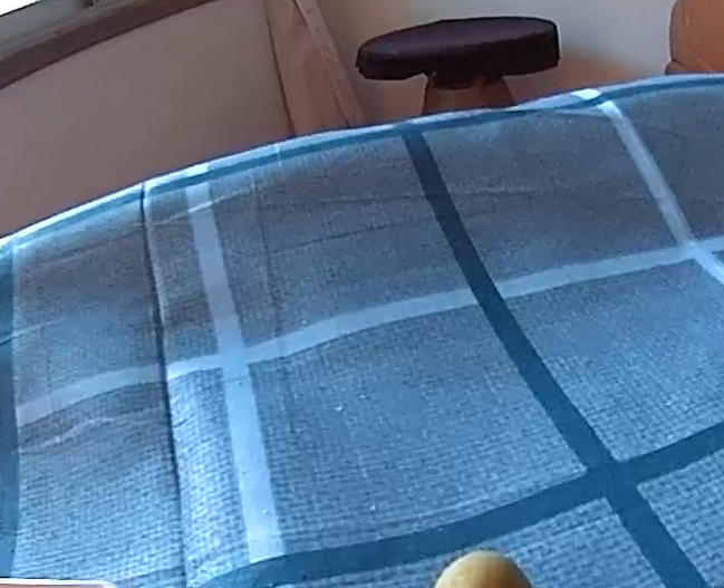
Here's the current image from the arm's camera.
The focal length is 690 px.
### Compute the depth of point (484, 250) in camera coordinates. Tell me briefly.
I'd say 11.4 inches.

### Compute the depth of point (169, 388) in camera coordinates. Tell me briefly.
I'd say 10.1 inches.

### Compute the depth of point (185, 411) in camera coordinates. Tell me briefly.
I'd say 9.7 inches.

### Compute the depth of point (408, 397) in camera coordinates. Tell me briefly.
I'd say 9.3 inches.

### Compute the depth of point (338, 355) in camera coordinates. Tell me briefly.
I'd say 10.1 inches.

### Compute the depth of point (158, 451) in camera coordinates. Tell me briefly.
I'd say 9.2 inches.

